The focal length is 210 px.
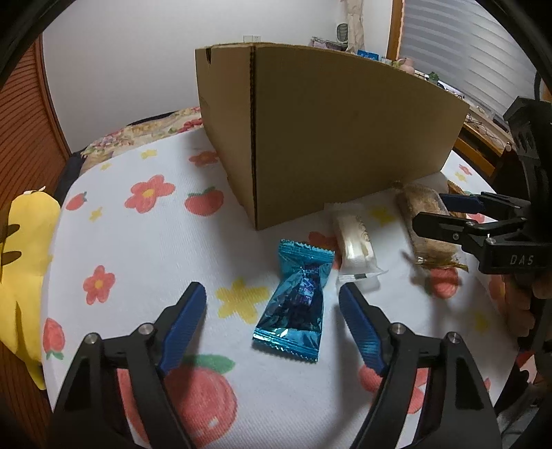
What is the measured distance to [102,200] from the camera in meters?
0.175

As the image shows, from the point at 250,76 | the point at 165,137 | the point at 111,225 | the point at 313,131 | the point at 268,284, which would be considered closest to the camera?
the point at 250,76

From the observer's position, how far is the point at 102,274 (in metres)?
0.123

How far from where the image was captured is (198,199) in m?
0.178

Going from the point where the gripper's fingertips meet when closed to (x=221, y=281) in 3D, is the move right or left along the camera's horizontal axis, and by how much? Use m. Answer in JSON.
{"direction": "left", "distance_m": 0.033}

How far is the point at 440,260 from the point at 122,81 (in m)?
2.092

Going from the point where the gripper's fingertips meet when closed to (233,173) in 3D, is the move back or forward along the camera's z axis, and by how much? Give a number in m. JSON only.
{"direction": "forward", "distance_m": 0.034}

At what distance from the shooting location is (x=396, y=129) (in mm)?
130

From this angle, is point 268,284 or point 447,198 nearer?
point 268,284

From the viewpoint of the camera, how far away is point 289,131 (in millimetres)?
101

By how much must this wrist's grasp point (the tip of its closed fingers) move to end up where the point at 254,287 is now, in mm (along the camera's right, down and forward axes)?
(-12, 2, -1)

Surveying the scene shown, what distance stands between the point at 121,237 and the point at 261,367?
0.488 feet

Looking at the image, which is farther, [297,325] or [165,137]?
[165,137]

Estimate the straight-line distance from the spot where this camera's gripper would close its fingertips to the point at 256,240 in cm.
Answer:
3.7

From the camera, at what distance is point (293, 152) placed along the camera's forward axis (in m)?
0.114

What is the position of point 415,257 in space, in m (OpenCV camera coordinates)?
(0.118, 0.024, 0.147)

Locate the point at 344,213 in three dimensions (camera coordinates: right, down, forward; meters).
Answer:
(0.053, -0.012, 0.155)

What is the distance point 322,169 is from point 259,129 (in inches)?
2.23

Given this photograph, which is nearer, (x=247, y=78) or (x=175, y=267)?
(x=247, y=78)

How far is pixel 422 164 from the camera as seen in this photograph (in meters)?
0.197

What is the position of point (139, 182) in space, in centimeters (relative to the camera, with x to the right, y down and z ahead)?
(-14.6, -5.1, 19.3)

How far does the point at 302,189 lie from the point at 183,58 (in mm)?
1946

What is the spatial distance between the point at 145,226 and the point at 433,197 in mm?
271

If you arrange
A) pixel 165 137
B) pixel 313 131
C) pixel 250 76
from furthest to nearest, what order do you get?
pixel 165 137, pixel 313 131, pixel 250 76

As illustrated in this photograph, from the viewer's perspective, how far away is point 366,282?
133 millimetres

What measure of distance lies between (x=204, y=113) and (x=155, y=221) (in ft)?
0.528

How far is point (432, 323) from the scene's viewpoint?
110 millimetres
